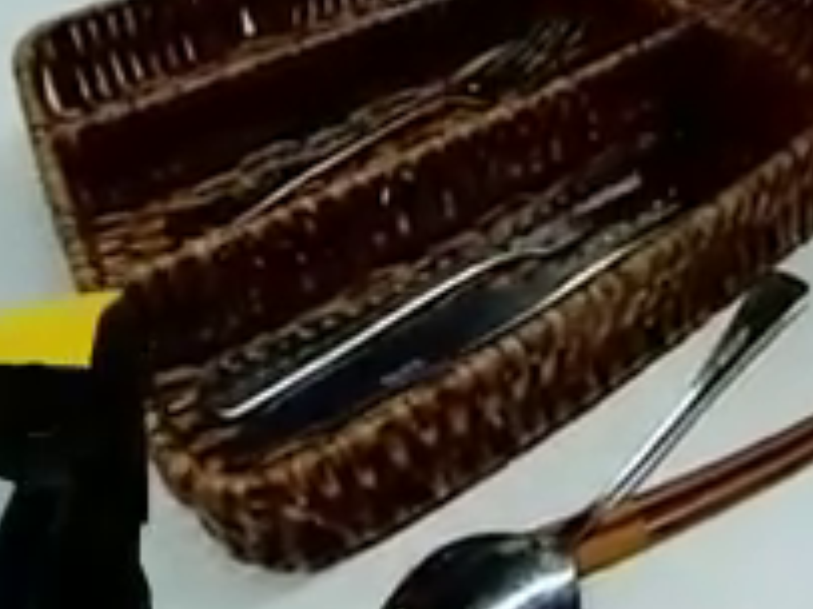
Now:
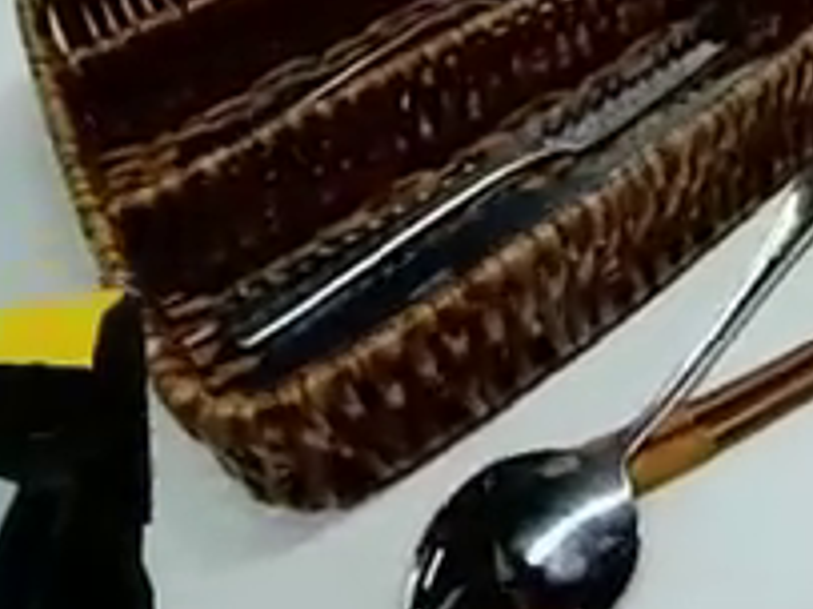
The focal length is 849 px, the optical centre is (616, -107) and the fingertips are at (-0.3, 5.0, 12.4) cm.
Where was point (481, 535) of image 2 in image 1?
[440, 601]
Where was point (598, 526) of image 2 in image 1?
[544, 602]
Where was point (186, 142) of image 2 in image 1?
[174, 214]
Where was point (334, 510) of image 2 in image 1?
[304, 572]
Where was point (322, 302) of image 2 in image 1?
[300, 380]
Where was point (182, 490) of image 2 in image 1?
[168, 532]
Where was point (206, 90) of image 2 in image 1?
[194, 165]
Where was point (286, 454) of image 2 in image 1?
[264, 520]
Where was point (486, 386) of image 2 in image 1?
[450, 471]
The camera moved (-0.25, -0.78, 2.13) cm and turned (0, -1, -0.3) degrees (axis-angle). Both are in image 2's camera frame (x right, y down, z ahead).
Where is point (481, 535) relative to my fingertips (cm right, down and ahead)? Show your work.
Match in image 1: (440, 601)
Lens distortion: too large to triangulate
Depth by eye ≈ 15.2 cm
Right of the camera ≈ -3.1 cm
Down from the camera ≈ 14.7 cm
Offset = (right, down, depth) - fingertips = (-3.1, 14.7, 15.2) - (-0.3, 5.0, 12.4) = (-2.8, 9.7, 2.8) cm
Between the fingers? no
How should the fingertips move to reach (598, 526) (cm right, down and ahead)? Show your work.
Match in image 1: (544, 602)
Lens distortion: too large to triangulate
Depth by eye ≈ 15.7 cm
Right of the camera ≈ -0.4 cm
Down from the camera ≈ 14.7 cm
Offset = (right, down, depth) - fingertips = (-0.4, 14.7, 15.7) - (-0.3, 5.0, 12.4) = (-0.1, 9.7, 3.3) cm
Between the fingers? no
